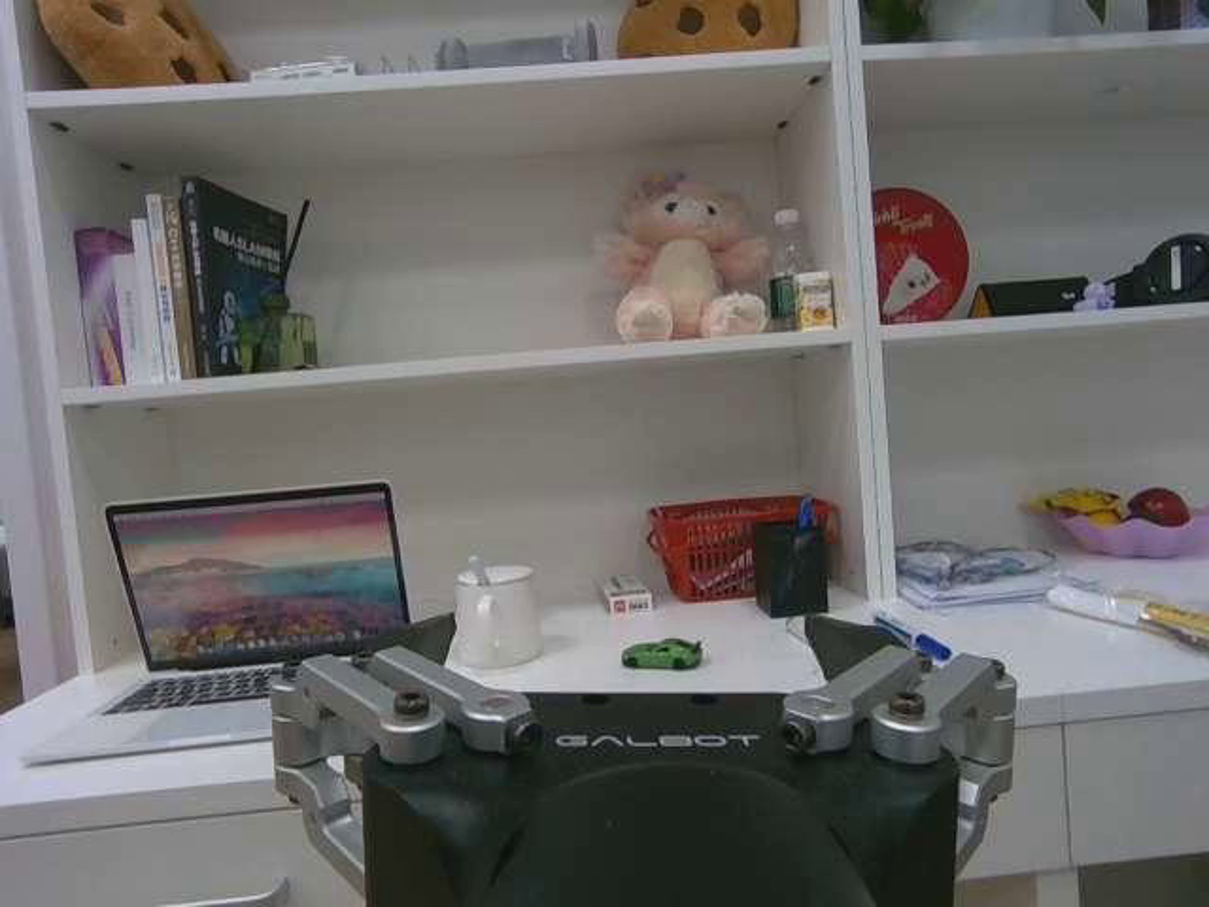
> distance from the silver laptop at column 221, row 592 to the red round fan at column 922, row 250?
1050 mm
